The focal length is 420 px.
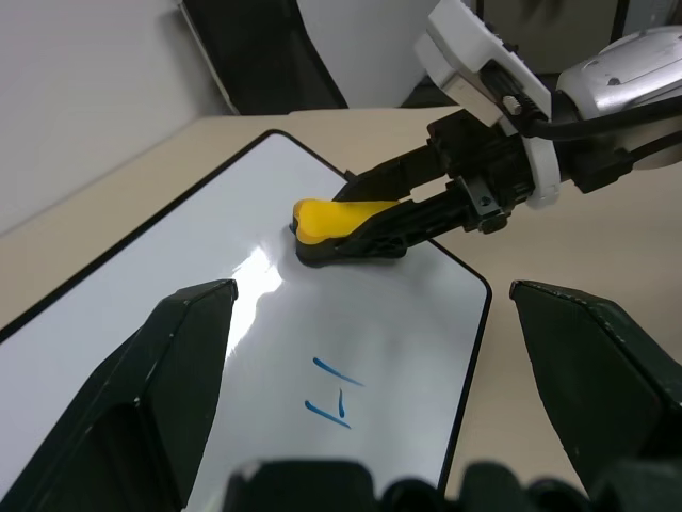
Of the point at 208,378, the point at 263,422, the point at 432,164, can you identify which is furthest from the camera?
the point at 432,164

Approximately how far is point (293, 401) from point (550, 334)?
14.7 cm

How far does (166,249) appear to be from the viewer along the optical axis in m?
0.221

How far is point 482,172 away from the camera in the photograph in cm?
21.5

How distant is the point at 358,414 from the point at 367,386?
16 mm

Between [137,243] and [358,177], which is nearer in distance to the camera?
[137,243]

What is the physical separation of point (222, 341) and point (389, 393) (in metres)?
0.158

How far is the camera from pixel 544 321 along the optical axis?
3.53 inches

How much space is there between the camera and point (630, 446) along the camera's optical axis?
0.064m

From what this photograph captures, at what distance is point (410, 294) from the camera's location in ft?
0.916

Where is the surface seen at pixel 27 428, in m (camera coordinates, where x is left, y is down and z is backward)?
(0.117, 0.063, -0.154)

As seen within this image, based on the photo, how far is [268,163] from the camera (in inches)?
11.47

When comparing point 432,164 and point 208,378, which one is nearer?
point 208,378

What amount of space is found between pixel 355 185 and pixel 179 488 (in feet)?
0.701

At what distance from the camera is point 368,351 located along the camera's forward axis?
241 mm

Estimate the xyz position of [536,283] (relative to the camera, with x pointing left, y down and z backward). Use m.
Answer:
(-0.046, 0.006, -0.100)

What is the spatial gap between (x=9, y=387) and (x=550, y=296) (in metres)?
0.189

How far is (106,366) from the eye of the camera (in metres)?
0.064

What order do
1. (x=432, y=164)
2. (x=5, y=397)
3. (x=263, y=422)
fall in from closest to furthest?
1. (x=5, y=397)
2. (x=263, y=422)
3. (x=432, y=164)

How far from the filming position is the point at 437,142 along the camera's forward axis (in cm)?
23.1

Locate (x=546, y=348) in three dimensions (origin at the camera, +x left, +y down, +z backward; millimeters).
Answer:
(-43, 19, -88)

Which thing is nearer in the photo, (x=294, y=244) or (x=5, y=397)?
(x=5, y=397)

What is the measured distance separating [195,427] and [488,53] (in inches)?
6.37
